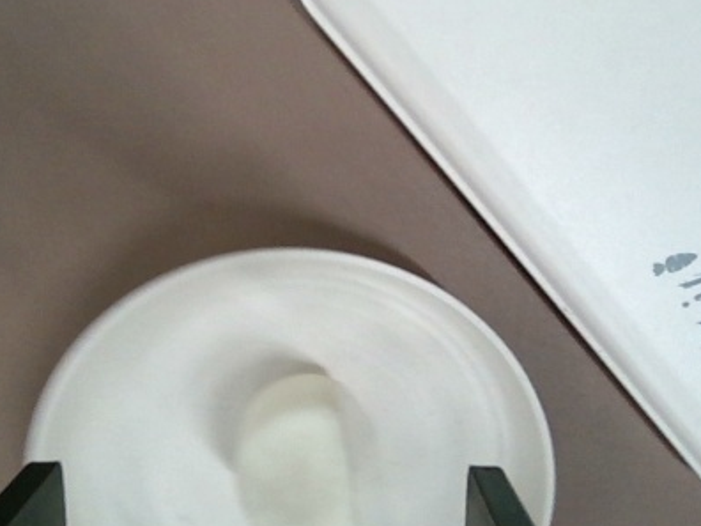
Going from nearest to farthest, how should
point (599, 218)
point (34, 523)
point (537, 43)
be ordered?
point (34, 523)
point (537, 43)
point (599, 218)

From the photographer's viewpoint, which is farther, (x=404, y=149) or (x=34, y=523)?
(x=404, y=149)

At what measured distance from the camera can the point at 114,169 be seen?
24.4 cm

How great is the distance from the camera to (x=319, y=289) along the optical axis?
0.799ft

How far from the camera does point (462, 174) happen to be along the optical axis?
251 mm

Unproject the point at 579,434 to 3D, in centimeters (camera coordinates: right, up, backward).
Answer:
(9.3, -7.0, -28.6)

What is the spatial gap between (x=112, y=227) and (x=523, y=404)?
165 millimetres

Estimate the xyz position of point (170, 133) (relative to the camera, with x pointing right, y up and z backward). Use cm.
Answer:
(-6.5, 4.7, -24.2)

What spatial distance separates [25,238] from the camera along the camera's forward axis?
0.815ft

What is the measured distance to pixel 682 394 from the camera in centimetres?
28.2

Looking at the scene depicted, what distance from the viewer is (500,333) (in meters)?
0.272

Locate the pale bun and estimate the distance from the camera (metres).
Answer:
(303, 459), 0.227 metres

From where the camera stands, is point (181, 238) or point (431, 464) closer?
point (181, 238)

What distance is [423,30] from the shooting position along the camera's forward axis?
235 mm

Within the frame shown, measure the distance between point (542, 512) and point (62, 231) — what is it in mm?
209

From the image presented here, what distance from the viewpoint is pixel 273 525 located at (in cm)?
22.6

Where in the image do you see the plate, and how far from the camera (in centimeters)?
(133, 408), 25.5 centimeters

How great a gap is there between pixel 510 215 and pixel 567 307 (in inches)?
1.70

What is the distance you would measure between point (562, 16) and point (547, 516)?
18.2 cm
